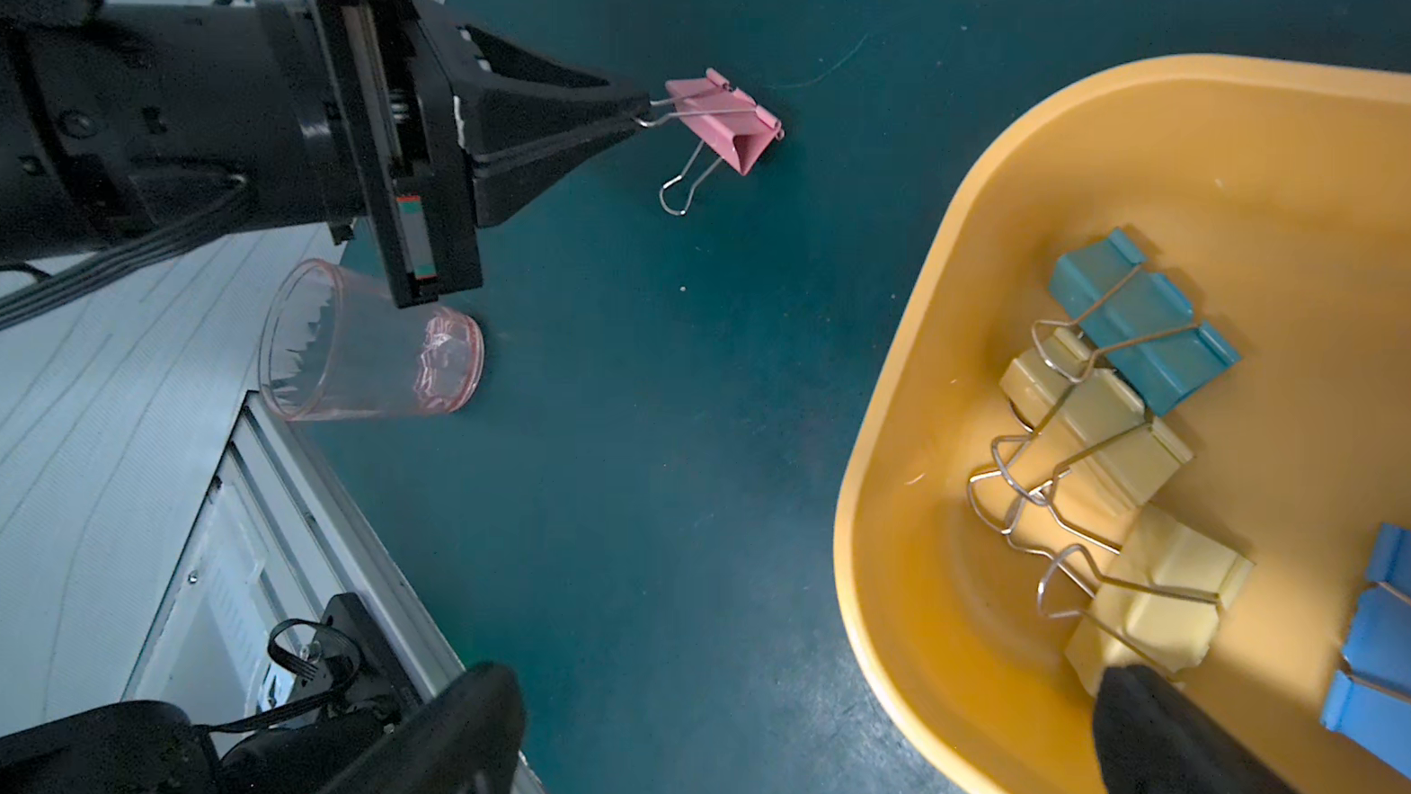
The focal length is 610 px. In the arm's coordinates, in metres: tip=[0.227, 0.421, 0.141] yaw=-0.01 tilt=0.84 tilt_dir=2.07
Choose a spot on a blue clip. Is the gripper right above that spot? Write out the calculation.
Blue clip: at (1175, 364)
Spot straight below the gripper: (952, 619)
Offset right in the image ≈ 0.066 m
Offset up in the image ≈ 0.069 m
Image right, in the arm's axes = (cos(yaw), sin(yaw)) = (cos(-0.01), sin(-0.01)) = (1.000, -0.010)
Image up, in the arm's axes = (-sin(yaw), cos(yaw)) = (0.010, 1.000)
Move = offset right * image right + offset up * image up = 0.066 * (1.000, -0.010) + 0.069 * (0.010, 1.000) = (0.067, 0.068) m
New position = tip + move = (0.227, 0.421) + (0.067, 0.068) = (0.294, 0.489) m
Length of the move = sqrt(0.067^2 + 0.068^2) = 0.095 m
Lined up (within 0.02 m)? 0.095 >= 0.02, so no
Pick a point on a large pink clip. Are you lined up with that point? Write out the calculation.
Large pink clip: at (720, 113)
Spot straight below the gripper: (952, 619)
Offset right in the image ≈ -0.093 m
Offset up in the image ≈ 0.191 m
Image right, in the arm's axes = (cos(yaw), sin(yaw)) = (cos(-0.01), sin(-0.01)) = (1.000, -0.010)
Image up, in the arm's axes = (-sin(yaw), cos(yaw)) = (0.010, 1.000)
Move = offset right * image right + offset up * image up = -0.093 * (1.000, -0.010) + 0.191 * (0.010, 1.000) = (-0.091, 0.192) m
New position = tip + move = (0.227, 0.421) + (-0.091, 0.192) = (0.136, 0.613) m
Length of the move = sqrt((-0.091)^2 + 0.192^2) = 0.212 m
Lined up (within 0.02 m)? 0.212 >= 0.02, so no
